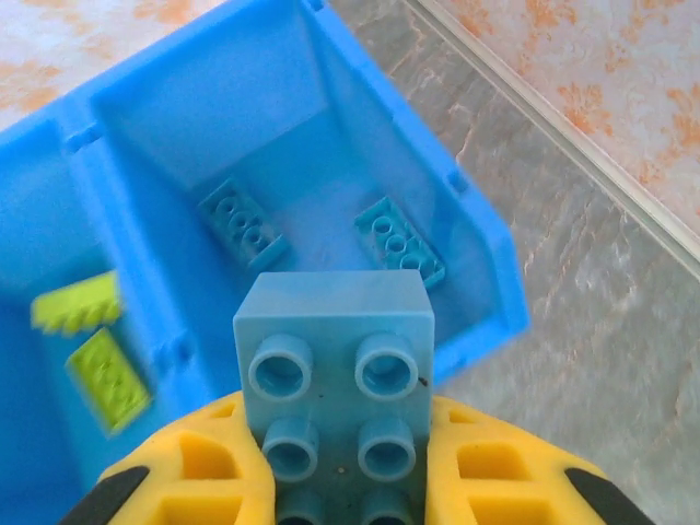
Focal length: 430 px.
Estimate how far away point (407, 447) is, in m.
0.068
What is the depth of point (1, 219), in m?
0.272
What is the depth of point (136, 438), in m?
0.284
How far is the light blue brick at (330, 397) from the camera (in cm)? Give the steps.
Physical size ≈ 3.1 cm
Endpoints: (244, 397), (432, 397)
Size in pixels = 432 - 244 = 188 px
Depth = focal length · physical size / size in pixels = 430 · 3.1 / 188 = 7.1 cm
